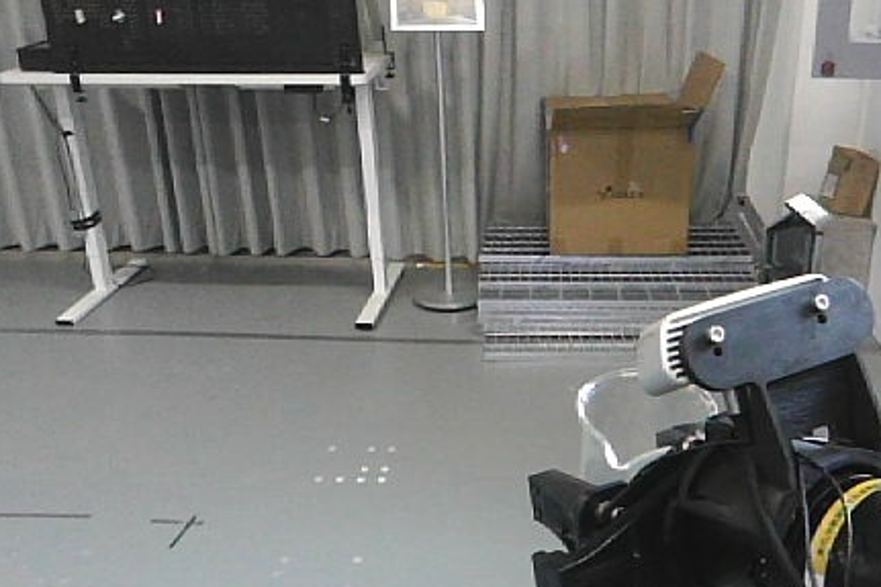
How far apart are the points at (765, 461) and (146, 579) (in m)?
2.198
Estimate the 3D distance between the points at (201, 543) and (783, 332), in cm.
221.5
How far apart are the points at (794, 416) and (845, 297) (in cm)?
4.6
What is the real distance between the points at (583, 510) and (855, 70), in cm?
266.3
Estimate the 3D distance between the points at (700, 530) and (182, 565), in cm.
209.8
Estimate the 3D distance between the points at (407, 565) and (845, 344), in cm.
198.4
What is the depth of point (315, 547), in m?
2.314
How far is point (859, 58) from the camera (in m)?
2.718
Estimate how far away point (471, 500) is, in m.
2.505
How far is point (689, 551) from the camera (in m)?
0.358
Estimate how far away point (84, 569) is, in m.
2.295
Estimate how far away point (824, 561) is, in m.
0.306
